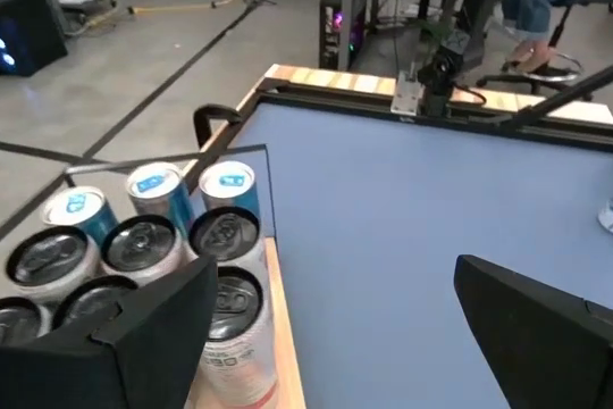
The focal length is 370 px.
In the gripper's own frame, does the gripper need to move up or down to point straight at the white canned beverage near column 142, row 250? It's down.
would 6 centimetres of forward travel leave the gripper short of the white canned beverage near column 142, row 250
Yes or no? Yes
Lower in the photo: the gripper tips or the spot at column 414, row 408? The spot at column 414, row 408 is lower in the photo.
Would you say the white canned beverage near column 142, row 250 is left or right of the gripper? Left.
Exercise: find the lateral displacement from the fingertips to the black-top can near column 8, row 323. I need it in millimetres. Best guess: 189 millimetres to the left.
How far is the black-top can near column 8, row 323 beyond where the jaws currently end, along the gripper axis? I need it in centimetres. Approximately 8.6 centimetres.
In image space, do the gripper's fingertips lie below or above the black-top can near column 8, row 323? The gripper's fingertips appear above the black-top can near column 8, row 323 in the shot.
